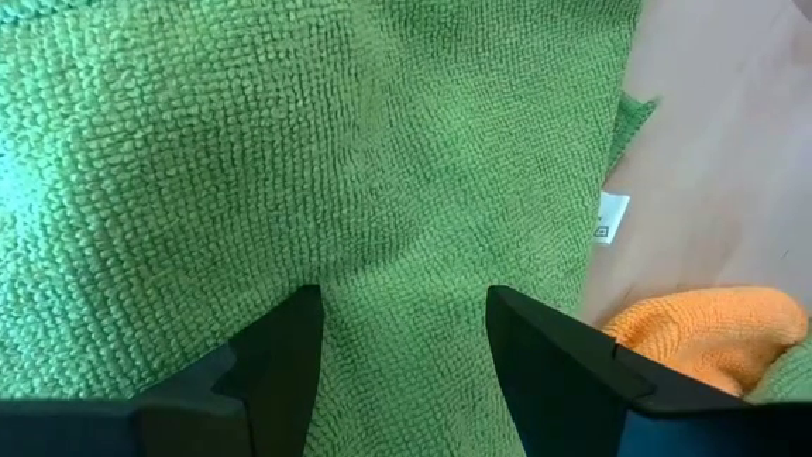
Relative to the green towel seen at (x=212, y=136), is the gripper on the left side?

nope

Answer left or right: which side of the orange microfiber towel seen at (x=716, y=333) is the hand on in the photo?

left

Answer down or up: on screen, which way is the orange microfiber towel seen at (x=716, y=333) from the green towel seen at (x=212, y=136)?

down

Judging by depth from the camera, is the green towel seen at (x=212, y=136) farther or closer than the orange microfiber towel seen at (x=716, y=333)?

closer

